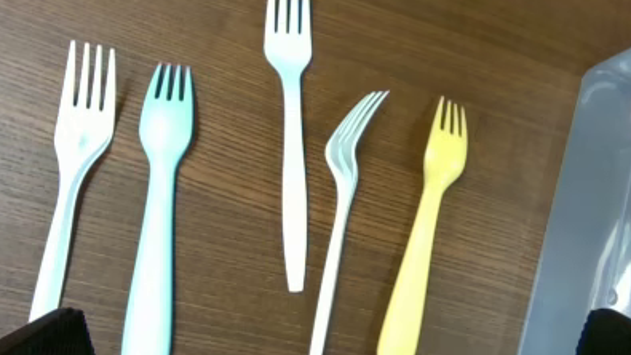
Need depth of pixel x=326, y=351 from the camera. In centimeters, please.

28.1

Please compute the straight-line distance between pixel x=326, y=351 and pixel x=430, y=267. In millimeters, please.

75

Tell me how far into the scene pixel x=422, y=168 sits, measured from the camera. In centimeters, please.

30.7

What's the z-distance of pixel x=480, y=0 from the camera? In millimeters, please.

332

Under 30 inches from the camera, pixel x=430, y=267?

Yes

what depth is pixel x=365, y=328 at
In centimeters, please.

28.7

